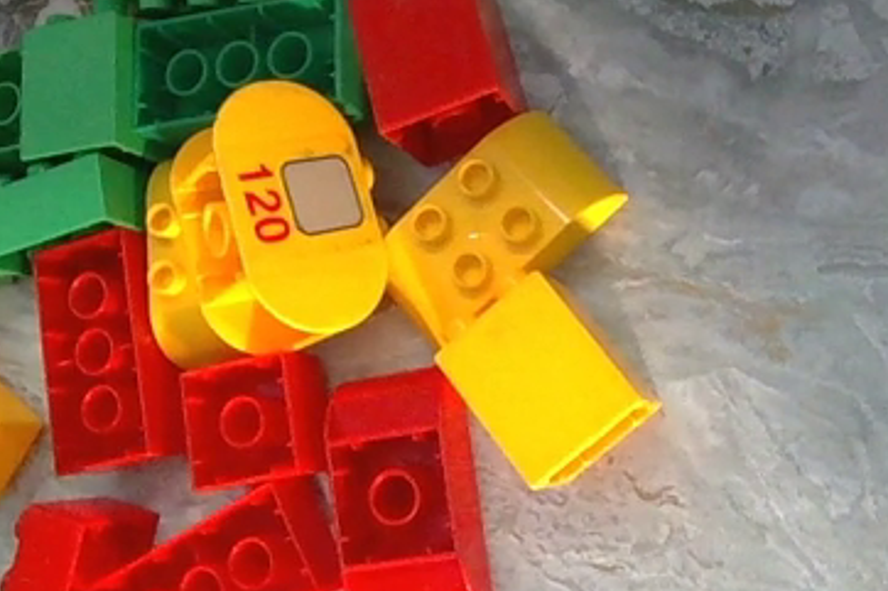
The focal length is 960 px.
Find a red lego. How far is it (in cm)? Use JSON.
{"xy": [410, 530], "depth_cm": 22.9}
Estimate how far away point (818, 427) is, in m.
0.22
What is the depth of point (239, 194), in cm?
22.0
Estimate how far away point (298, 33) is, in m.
0.25
